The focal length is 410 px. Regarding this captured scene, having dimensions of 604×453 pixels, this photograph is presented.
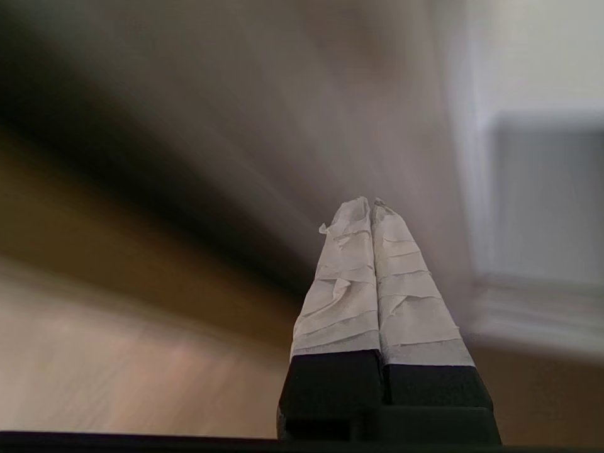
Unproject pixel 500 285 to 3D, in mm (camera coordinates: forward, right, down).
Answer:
(695, 349, 105)

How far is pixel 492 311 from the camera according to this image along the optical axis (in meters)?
0.687

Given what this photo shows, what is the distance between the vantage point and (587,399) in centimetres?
63.6

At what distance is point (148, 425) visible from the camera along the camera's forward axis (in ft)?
3.042

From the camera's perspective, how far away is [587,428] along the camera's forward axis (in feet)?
2.035

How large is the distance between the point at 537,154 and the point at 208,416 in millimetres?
857

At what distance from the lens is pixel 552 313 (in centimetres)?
64.8

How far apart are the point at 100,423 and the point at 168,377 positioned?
21.9 cm

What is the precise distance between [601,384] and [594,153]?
40.8cm

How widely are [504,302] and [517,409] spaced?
182 millimetres

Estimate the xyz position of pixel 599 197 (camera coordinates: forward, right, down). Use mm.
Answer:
(688, 526, -51)

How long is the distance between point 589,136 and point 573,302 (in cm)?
32.6

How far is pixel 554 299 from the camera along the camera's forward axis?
25.73 inches

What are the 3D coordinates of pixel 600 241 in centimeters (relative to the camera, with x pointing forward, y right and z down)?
(66.0, 50.8, 2.5)

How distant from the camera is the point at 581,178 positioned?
71.3cm

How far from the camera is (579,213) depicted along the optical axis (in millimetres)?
690

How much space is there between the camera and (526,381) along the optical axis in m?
0.680

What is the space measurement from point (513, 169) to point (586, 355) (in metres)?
0.353
